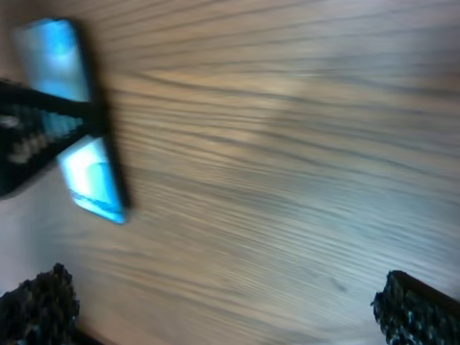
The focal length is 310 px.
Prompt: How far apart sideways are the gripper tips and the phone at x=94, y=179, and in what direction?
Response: 4.5 in to the left

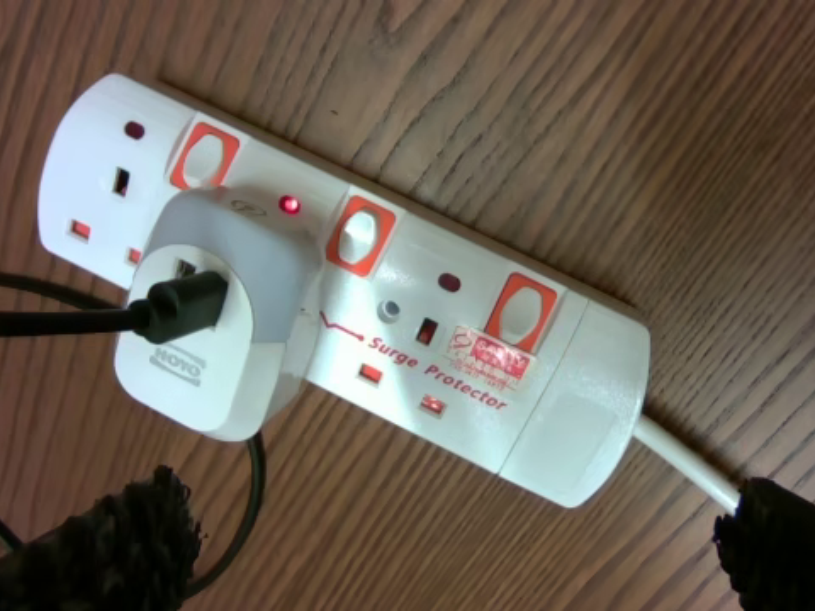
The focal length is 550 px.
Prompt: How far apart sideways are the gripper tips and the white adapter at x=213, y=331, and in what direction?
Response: 2.7 in to the left

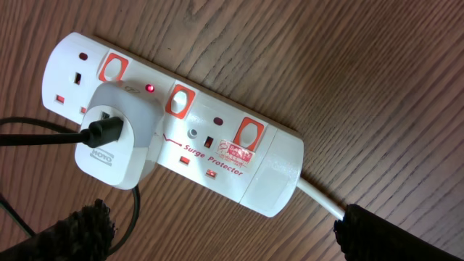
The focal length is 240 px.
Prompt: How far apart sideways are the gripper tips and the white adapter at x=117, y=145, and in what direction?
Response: 2.8 in to the left

